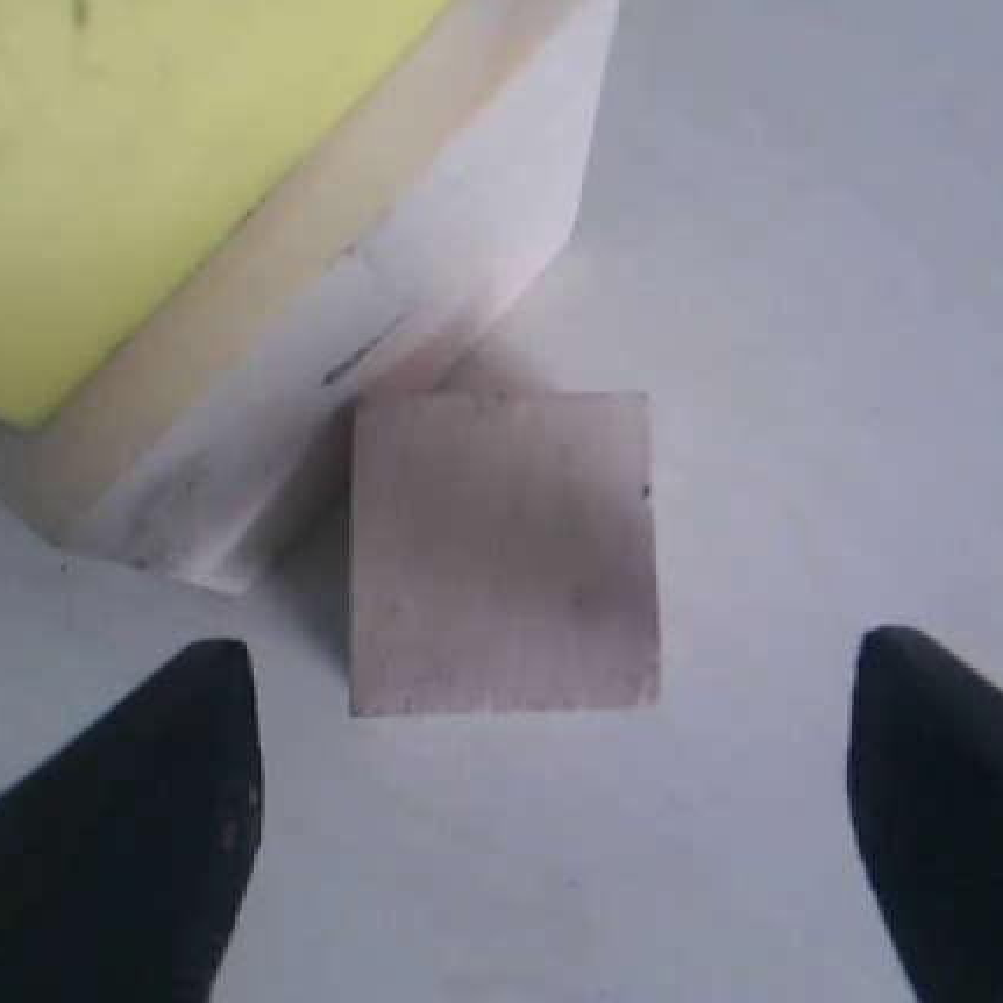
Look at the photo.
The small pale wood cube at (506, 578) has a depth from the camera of 6 inches.
